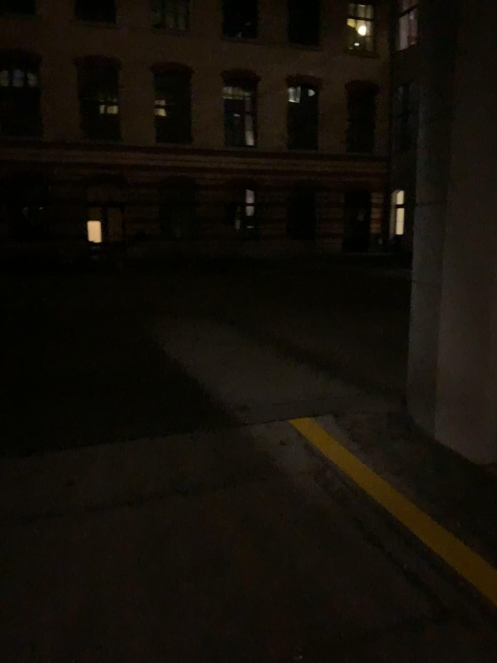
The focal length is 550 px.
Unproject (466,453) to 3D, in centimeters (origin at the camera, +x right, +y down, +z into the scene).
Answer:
(125, 74, 317)

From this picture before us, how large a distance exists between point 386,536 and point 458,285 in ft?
4.77

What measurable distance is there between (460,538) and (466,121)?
213cm

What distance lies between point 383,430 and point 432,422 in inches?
12.3

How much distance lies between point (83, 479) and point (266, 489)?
1.00 meters

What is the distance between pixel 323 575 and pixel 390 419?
172 cm

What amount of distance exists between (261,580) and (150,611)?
45cm

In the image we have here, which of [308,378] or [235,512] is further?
[308,378]

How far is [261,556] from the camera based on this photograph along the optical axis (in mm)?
2346

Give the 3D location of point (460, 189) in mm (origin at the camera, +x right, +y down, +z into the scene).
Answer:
(1181, -748, 3068)

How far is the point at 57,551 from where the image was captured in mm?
2371

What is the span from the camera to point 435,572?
2256 mm

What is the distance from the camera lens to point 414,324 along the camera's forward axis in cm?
370

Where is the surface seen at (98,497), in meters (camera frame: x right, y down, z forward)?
(-0.76, 0.88, 2.81)

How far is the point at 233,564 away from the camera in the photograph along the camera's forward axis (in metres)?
2.29

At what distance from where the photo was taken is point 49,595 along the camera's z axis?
211 cm

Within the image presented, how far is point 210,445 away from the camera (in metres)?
3.45

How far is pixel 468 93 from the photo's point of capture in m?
2.98

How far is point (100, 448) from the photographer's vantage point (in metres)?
3.40
